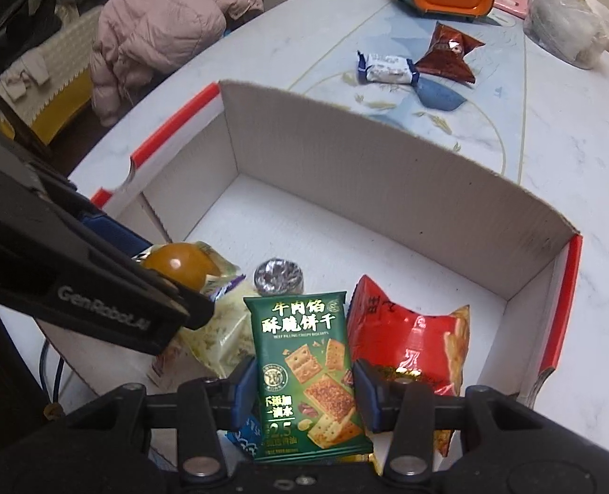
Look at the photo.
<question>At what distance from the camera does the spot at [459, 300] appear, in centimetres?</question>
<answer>26.0</answer>
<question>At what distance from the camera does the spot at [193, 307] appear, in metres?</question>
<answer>0.154</answer>
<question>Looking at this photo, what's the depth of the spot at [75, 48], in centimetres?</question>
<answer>126.9</answer>
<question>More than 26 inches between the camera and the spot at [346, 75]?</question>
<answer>No.</answer>
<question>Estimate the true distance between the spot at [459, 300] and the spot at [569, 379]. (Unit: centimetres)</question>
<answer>12.8</answer>
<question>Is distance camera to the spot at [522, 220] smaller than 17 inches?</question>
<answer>Yes.</answer>
